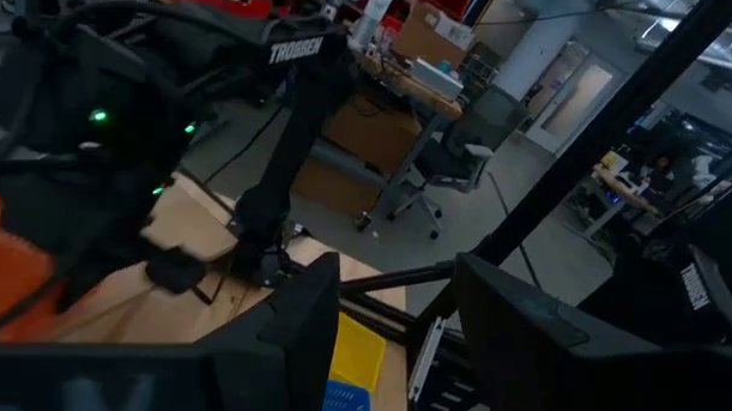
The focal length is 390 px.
Along the camera's viewing axis, point (x=562, y=227) is 4.80 m out.
The direct distance between point (x=562, y=227) and point (x=240, y=180) works out to 4.04 m.
Between point (x=240, y=180) and point (x=127, y=227), the more distant from the lens is point (x=240, y=180).
Between point (x=188, y=288) and point (x=673, y=8), the object deeper in the scene is point (x=673, y=8).
Along the camera's viewing axis, point (x=600, y=67) is 5.09 m out.
The range from the camera to point (x=168, y=137) is 0.29 m.
The vector from point (x=168, y=137) to point (x=188, y=288) has a length of 0.12 m.
